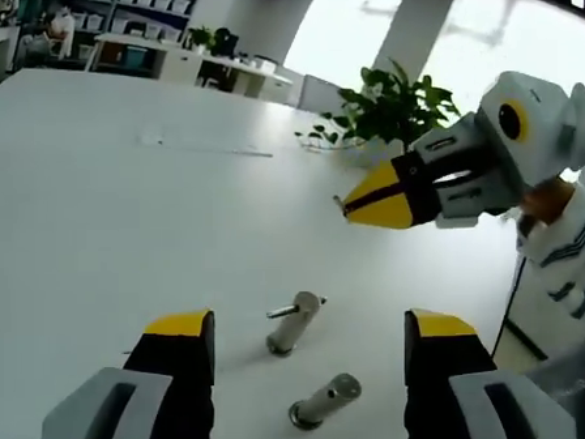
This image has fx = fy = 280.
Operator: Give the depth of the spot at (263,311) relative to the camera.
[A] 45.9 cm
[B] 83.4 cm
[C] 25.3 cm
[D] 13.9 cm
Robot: C
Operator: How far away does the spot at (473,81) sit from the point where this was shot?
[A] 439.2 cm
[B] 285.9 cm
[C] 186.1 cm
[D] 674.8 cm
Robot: C
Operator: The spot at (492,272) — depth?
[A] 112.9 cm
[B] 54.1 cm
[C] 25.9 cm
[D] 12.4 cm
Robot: B
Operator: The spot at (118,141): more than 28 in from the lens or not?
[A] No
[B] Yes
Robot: A
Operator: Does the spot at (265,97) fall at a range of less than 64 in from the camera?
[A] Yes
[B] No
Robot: B
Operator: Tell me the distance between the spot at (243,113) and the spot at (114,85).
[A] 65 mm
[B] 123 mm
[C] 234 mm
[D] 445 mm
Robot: D
